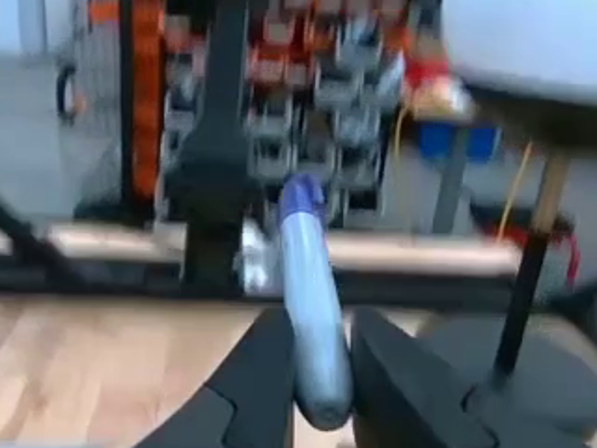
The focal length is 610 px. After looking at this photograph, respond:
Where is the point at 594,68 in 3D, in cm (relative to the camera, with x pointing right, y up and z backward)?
(16.3, 8.6, -34.5)

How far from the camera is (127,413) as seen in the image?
433 millimetres

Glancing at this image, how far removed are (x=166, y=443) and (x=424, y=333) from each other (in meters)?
0.488

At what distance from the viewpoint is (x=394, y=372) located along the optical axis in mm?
78

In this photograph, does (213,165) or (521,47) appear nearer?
(521,47)

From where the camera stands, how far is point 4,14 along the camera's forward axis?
509.7cm

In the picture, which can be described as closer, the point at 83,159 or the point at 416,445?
the point at 416,445

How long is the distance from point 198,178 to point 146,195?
2141 millimetres

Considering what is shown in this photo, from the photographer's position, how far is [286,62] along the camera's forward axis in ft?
6.923

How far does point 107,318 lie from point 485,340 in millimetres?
338

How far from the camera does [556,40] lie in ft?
1.150

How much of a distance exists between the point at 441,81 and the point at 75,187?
194.7 centimetres

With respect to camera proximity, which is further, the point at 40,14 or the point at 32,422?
the point at 40,14

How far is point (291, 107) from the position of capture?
2179 millimetres

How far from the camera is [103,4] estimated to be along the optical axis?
242.6 cm

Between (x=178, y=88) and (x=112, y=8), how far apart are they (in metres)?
0.529

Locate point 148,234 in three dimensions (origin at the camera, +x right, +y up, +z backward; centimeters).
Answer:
(-18.1, -1.2, -71.1)

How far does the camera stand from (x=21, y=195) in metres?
3.027

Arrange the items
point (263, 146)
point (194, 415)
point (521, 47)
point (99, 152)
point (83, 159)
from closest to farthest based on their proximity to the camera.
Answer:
point (194, 415), point (521, 47), point (263, 146), point (99, 152), point (83, 159)

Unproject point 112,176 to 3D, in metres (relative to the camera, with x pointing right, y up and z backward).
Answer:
(-0.846, 0.215, -2.685)

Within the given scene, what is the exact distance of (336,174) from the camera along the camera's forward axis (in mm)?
2233

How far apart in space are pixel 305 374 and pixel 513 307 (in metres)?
0.426

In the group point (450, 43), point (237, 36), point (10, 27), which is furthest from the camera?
point (10, 27)
